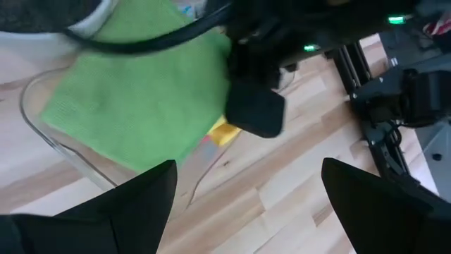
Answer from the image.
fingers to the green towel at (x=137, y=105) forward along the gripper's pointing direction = 0.10m.
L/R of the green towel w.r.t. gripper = Left.
